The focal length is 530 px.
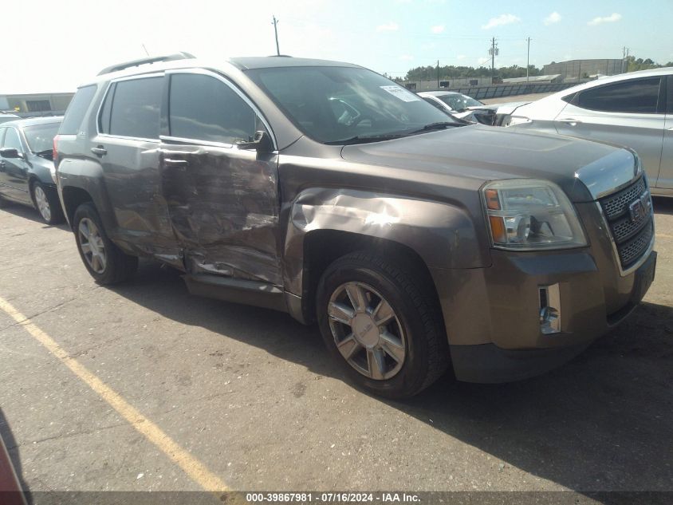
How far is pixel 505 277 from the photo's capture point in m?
2.35

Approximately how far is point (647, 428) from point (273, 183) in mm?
2322

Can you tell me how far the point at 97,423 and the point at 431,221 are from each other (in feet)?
7.21

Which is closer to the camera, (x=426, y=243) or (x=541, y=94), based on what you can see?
(x=426, y=243)

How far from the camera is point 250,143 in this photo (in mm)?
3184

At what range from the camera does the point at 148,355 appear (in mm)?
3813

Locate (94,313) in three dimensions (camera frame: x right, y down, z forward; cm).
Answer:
(-213, 53, 470)

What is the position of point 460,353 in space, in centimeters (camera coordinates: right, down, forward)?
(59, 48, 255)

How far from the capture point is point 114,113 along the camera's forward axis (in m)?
4.65

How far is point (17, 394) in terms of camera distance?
344cm

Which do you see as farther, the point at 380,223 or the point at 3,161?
the point at 3,161

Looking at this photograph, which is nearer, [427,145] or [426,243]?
[426,243]

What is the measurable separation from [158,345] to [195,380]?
28.1 inches

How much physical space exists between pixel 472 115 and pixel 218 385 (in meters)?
8.05

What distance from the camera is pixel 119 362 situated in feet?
12.3

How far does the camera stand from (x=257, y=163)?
10.6 ft

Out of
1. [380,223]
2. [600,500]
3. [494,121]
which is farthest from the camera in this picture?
[494,121]

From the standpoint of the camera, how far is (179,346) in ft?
12.9

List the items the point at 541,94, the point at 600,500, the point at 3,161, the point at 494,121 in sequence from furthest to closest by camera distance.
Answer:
the point at 541,94 → the point at 3,161 → the point at 494,121 → the point at 600,500

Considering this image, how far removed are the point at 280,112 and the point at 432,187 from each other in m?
1.21

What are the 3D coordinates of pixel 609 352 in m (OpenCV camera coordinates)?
(1.66, 0.61, 3.24)

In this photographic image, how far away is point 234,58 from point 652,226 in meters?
2.87

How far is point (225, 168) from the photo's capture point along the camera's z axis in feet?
11.2
